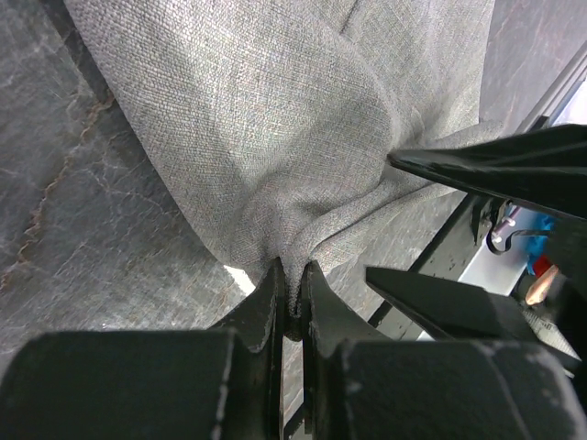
to reach the cloth at (268, 109) do the jaws go right? Write 1 for yes and 0 for no.
0
In the direction the gripper is pointing, how far off is the cloth at (268, 109)?
1.6 inches in the pointing direction.
